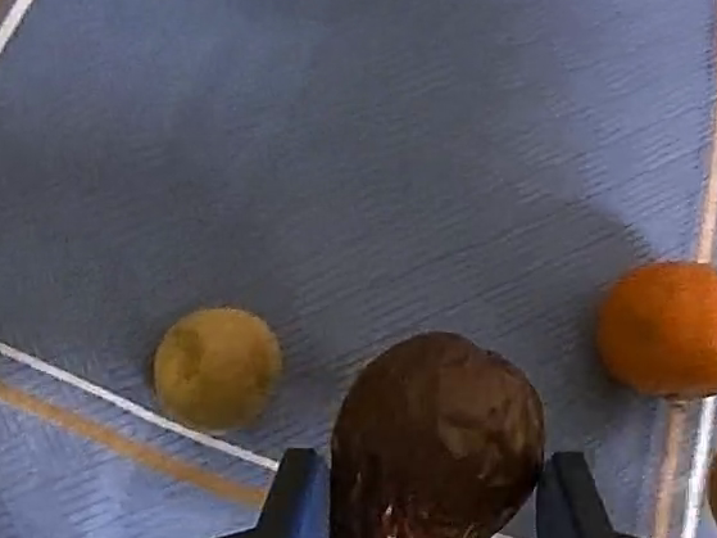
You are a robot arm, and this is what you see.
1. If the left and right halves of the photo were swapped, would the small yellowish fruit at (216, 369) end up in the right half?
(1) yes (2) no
(1) yes
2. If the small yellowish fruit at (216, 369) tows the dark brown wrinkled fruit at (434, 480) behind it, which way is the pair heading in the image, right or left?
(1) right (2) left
(2) left
